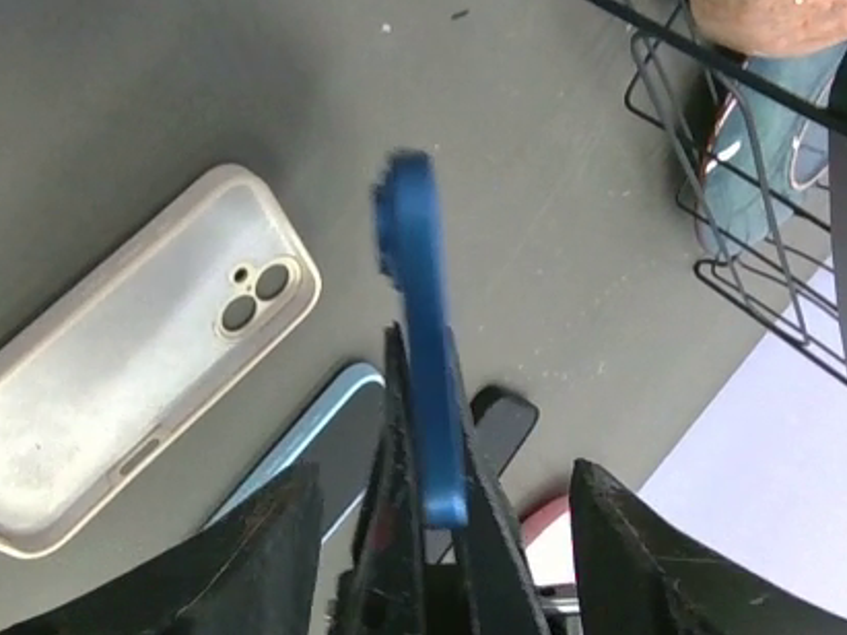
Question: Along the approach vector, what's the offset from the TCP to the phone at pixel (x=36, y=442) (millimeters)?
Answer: 76 mm.

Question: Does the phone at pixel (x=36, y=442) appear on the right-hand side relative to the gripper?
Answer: nope

